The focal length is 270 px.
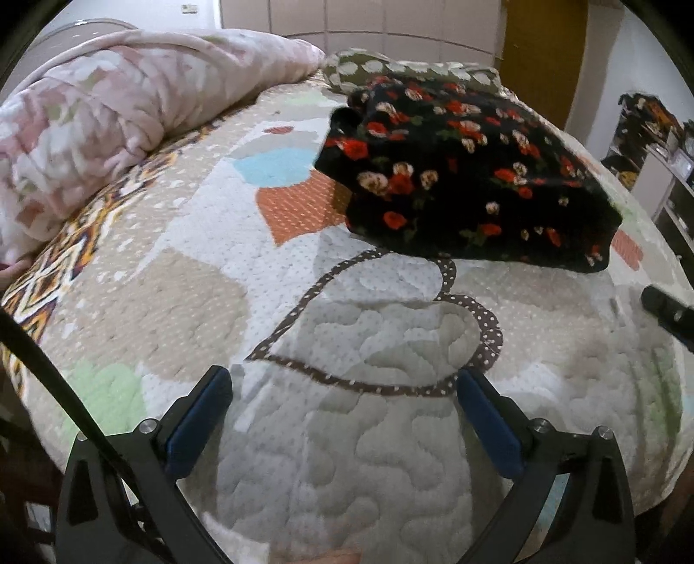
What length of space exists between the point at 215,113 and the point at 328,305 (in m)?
0.54

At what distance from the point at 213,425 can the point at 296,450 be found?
3.5 centimetres

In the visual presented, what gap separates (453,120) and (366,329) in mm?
153

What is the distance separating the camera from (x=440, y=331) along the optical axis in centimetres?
13.1

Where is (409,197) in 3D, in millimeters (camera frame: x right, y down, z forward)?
(35, -52, 139)

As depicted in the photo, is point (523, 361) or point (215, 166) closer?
point (523, 361)

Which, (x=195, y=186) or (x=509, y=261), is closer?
(x=509, y=261)

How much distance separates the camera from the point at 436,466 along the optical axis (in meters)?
0.09

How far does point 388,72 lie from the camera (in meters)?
0.41

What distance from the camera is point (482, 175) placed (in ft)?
0.44

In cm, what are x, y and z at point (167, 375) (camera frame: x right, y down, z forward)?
(-9.0, 4.3, 10.9)

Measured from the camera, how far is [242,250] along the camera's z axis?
0.558ft

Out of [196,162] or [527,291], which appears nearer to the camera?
[527,291]

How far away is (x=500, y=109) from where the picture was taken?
166mm

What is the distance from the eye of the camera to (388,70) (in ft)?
1.33

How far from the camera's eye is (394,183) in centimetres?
13.3

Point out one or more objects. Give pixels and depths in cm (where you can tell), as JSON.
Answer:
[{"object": "pink blanket", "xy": [109, 126]}, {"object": "folded black floral garment", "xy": [469, 182], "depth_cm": 13.4}, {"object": "quilt", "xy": [182, 304], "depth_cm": 14.0}, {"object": "green dotted pillow", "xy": [389, 67], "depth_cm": 40.4}]

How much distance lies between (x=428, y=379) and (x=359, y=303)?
54 millimetres
